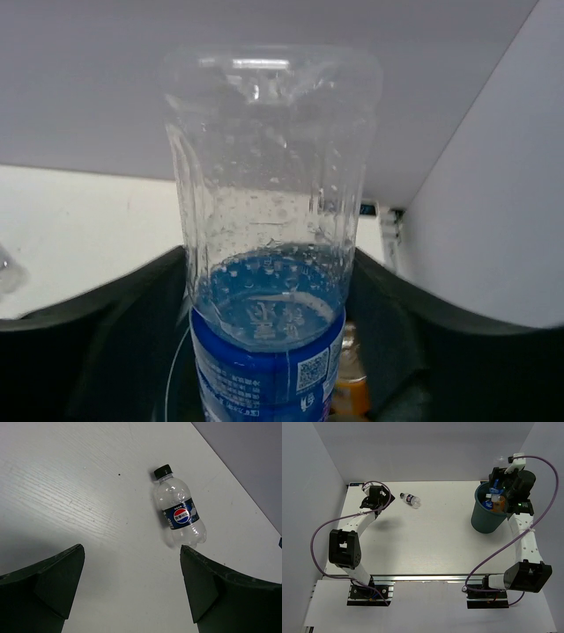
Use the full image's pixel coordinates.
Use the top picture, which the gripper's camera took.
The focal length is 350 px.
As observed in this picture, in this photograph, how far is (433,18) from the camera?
1.290 feet

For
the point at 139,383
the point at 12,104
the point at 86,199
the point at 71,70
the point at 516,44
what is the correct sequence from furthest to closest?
the point at 86,199
the point at 12,104
the point at 71,70
the point at 516,44
the point at 139,383

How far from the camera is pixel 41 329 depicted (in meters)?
0.061

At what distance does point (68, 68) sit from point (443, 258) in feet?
1.970

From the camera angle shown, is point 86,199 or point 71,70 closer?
point 71,70

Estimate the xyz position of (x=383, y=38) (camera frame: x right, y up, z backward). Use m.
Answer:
(0.123, 0.216, -0.414)

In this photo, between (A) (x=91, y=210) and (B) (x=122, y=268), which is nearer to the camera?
(B) (x=122, y=268)

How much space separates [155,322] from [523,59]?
0.468m

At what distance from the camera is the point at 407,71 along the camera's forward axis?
44.6 cm

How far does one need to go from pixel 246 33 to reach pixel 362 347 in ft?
1.346

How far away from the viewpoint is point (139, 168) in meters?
0.621

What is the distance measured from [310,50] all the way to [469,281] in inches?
14.21

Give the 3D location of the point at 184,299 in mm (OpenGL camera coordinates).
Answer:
(-40, -34, -139)

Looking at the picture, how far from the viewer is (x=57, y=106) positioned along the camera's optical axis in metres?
0.520

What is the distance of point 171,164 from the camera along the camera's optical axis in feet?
1.999

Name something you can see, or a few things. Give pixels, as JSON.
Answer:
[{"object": "blue label", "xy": [265, 380]}]

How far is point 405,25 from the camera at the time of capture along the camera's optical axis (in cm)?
40.1

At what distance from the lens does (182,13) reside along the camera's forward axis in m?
0.403
